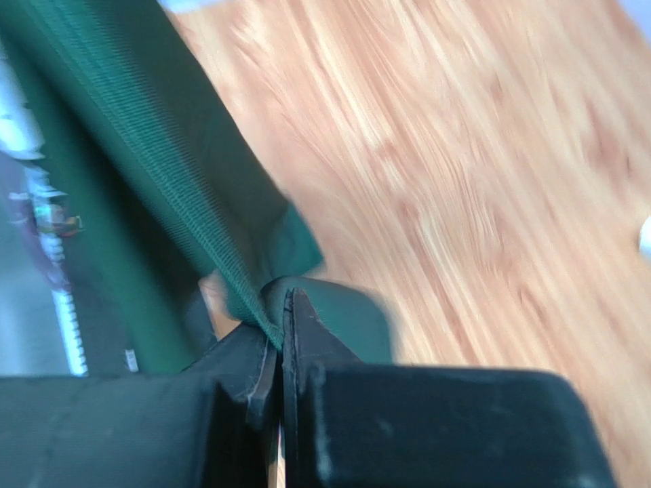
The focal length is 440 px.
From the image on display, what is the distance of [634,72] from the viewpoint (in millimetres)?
654

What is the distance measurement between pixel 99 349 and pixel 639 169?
0.72 m

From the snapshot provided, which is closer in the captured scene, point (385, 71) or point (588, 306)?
point (588, 306)

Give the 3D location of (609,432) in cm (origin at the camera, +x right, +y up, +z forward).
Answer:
(31.2, -20.8, 51.4)

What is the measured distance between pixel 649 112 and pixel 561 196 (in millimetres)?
189

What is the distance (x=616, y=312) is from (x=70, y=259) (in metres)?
0.66

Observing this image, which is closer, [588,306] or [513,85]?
[588,306]

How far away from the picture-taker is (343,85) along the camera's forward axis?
0.61m

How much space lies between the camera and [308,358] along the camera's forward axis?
0.269ft

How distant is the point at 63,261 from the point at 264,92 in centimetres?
34.4

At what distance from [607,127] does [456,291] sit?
1.052 feet

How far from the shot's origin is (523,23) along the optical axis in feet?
2.19

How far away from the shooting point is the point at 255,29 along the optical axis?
2.059 ft

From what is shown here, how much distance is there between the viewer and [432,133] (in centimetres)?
60.2

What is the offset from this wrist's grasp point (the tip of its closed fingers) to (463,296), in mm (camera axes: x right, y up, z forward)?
(179, -46, 394)

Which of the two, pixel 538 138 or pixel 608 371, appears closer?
pixel 608 371

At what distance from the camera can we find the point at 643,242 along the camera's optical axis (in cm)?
56.3

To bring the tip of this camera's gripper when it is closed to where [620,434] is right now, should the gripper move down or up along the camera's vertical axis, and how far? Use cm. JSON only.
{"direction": "down", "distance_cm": 19.4}

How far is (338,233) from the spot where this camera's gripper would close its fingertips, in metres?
0.41

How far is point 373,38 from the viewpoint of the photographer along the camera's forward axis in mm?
638

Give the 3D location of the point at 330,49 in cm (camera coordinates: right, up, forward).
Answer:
(0.6, 27.9, 62.7)

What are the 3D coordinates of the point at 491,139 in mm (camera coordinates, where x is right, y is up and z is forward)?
(219, 139, 606)

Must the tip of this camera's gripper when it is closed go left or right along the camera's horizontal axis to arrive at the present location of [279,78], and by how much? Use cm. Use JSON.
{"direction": "left", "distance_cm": 5.0}

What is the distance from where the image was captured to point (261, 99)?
59.6 cm

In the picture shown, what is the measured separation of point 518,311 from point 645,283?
163 mm
